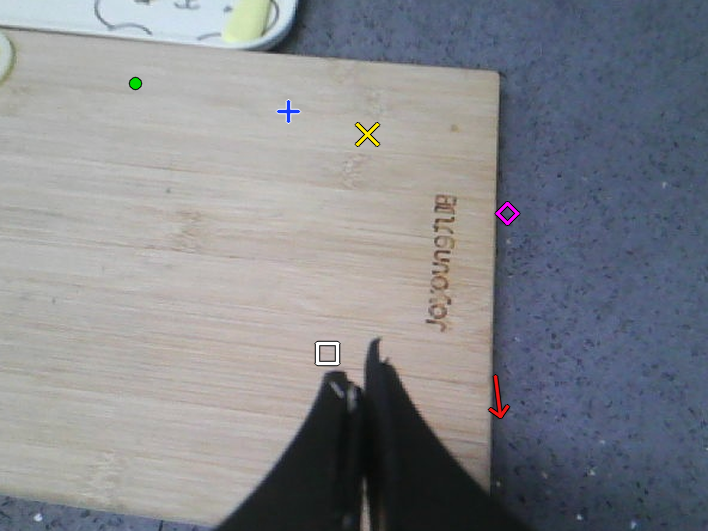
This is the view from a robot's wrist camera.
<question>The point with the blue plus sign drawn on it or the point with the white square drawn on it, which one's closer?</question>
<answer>The point with the white square drawn on it is nearer.</answer>
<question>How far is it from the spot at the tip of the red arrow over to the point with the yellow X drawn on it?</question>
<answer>The distance is about 15.0cm.</answer>
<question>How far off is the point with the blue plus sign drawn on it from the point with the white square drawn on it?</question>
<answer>Looks like 13.5cm.</answer>
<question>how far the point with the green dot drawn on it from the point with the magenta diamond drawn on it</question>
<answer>About 21.0cm.</answer>
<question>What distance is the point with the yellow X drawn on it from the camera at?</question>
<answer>30.1cm or so.</answer>
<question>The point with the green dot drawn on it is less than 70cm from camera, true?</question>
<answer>yes</answer>
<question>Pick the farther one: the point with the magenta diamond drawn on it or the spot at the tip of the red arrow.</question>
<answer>My answer is the point with the magenta diamond drawn on it.</answer>
